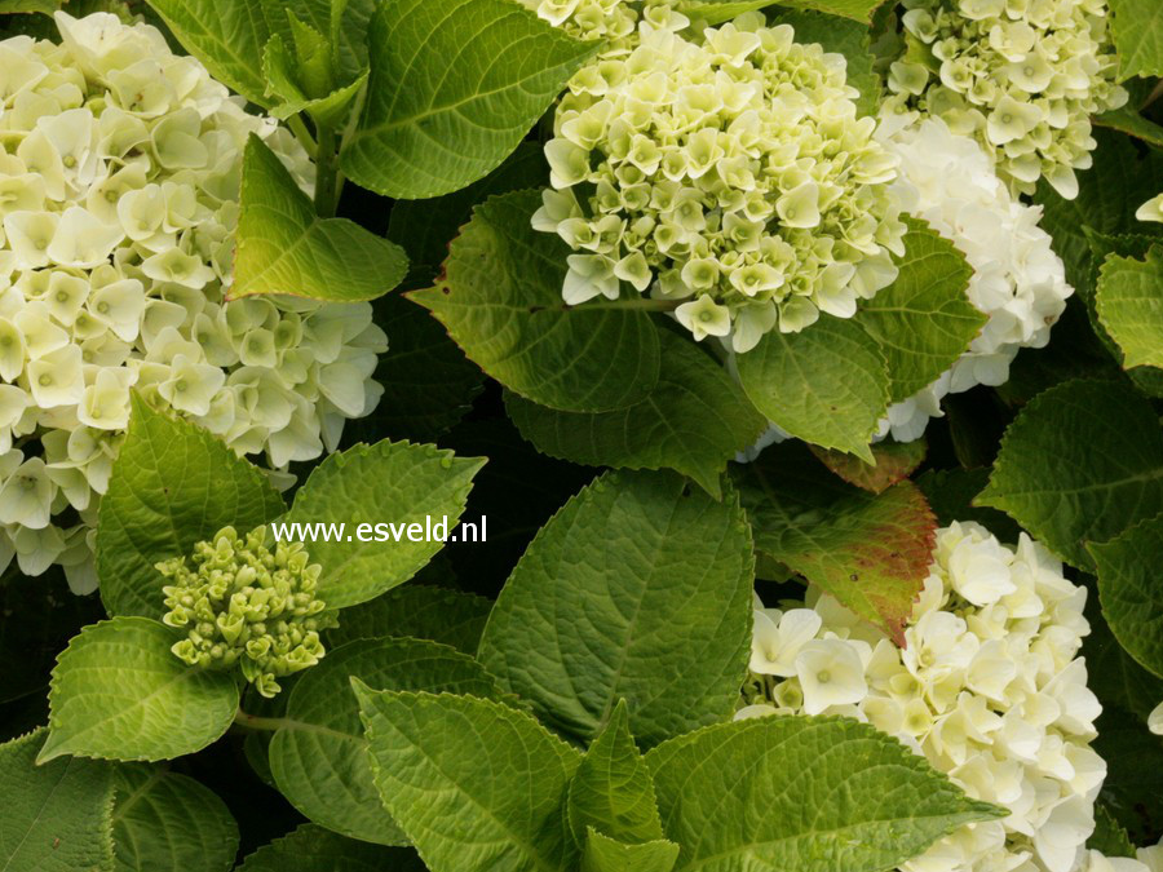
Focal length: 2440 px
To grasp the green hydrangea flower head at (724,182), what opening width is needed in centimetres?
10.8
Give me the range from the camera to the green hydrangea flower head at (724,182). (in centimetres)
72.5
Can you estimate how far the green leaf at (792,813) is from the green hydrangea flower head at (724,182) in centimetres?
18.6
